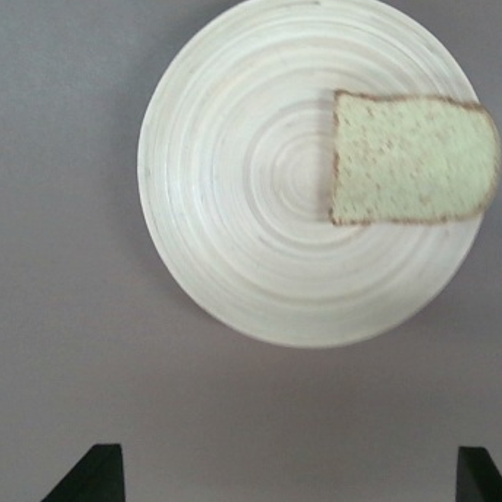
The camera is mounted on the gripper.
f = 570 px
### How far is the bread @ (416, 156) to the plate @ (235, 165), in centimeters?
Around 15.7cm

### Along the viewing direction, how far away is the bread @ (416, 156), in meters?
Around 0.486m

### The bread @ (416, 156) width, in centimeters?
Around 14.1cm

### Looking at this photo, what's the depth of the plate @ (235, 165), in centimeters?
Around 49.5cm

